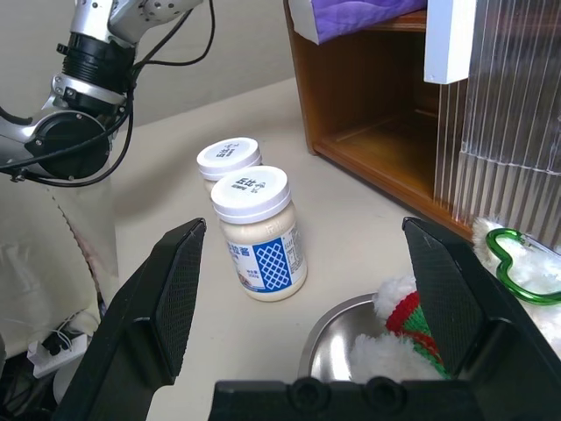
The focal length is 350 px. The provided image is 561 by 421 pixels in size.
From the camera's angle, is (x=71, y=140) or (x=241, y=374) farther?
(x=71, y=140)

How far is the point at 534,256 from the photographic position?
0.481ft

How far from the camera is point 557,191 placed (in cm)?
20.7

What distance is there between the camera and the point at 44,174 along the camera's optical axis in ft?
1.105

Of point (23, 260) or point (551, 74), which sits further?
point (23, 260)

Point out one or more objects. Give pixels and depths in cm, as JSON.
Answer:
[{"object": "green clip", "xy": [518, 266], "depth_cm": 14.4}]

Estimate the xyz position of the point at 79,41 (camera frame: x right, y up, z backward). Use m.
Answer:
(-0.181, 0.157, -0.318)

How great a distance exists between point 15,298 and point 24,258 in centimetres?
13.8

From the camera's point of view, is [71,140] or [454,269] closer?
[454,269]

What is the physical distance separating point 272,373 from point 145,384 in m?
0.176

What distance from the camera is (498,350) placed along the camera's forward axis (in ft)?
0.224

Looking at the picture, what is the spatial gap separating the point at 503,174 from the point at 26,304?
1.329m

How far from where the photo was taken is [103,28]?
0.318 metres

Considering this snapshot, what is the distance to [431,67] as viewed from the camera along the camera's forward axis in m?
0.223

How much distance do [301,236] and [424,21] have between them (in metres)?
0.205

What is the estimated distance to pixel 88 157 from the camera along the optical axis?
34.5cm

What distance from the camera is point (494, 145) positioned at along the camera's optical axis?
0.229 meters

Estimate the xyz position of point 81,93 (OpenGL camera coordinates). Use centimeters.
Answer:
(-18.4, 11.2, -32.7)
